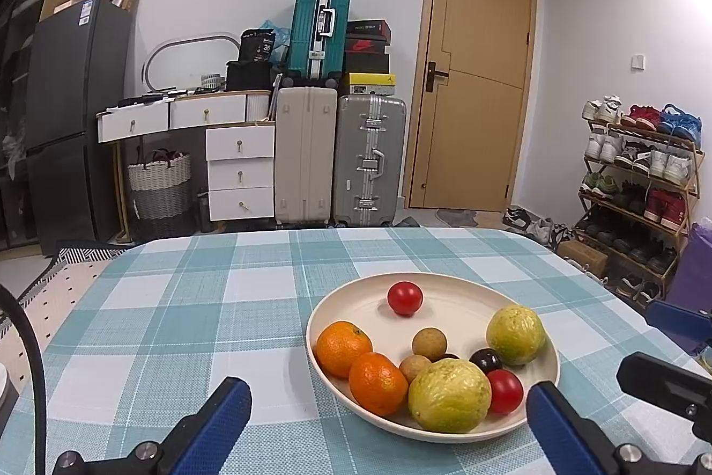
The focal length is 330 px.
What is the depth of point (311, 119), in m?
1.625
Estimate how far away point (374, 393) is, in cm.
21.2
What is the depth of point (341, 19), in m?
1.461
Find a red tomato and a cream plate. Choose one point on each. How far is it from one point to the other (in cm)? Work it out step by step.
Red tomato: pixel (403, 296), depth ≈ 33.6 cm
Cream plate: pixel (460, 308), depth ≈ 37.2 cm
Difference in the image plane ≈ 6.9 cm
Depth difference = 37.2 - 33.6 = 3.6 cm
Total distance = √(difference in the image plane² + depth difference²) = √(6.9² + 3.6²) = 7.8 cm
